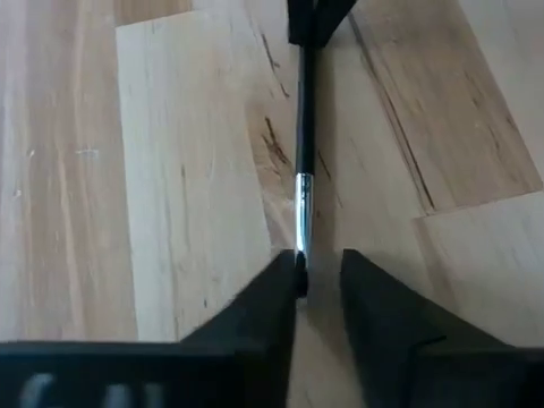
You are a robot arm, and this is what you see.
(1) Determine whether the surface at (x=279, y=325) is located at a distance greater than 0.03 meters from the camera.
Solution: yes
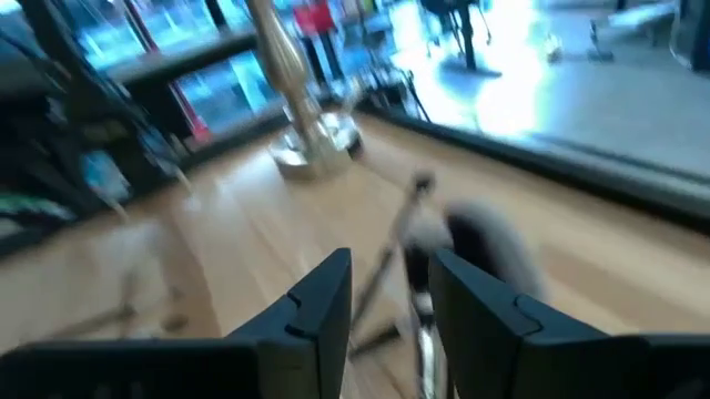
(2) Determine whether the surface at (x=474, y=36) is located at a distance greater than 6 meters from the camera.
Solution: no
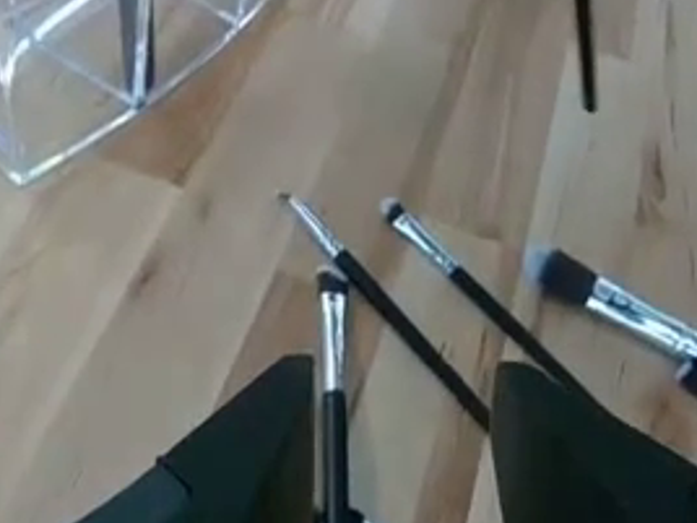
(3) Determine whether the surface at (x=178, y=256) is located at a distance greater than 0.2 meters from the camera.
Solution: yes
